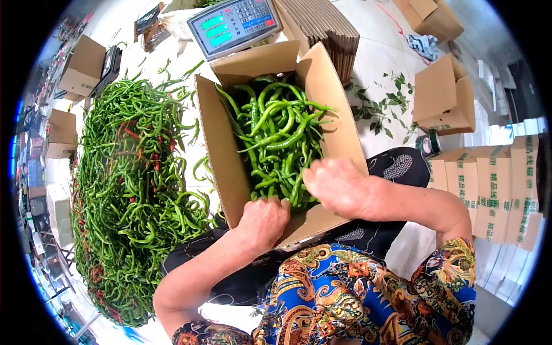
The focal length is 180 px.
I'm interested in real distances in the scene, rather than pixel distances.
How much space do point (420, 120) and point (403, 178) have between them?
673 mm

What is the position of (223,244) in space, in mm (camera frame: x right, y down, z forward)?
(-90, 111, 252)

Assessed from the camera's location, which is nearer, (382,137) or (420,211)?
(420,211)

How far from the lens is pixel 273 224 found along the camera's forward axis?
0.272m

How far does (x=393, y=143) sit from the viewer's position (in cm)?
69.5

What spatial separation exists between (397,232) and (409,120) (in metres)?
0.623

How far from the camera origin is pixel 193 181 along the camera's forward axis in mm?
693

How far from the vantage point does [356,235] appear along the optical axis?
393mm

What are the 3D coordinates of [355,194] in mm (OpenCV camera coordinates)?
(97, 27, 217)

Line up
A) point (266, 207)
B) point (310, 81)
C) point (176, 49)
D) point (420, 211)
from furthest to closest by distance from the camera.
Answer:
point (176, 49)
point (310, 81)
point (266, 207)
point (420, 211)

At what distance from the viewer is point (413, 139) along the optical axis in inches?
27.26

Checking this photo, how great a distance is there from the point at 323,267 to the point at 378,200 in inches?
7.68

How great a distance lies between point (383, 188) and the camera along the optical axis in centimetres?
21.2

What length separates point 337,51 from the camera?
14.78 inches

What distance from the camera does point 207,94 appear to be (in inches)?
11.49

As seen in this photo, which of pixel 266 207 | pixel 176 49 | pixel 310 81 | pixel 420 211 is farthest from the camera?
pixel 176 49

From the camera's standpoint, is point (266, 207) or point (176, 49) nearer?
point (266, 207)

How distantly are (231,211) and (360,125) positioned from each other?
64.5 cm

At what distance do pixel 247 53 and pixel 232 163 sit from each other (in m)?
0.215

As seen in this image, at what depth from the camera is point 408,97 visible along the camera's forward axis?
2.234 ft

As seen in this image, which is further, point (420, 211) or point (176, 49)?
point (176, 49)

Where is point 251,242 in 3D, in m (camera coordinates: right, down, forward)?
(-0.045, 0.104, 0.252)

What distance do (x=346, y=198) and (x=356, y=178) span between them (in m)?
0.031
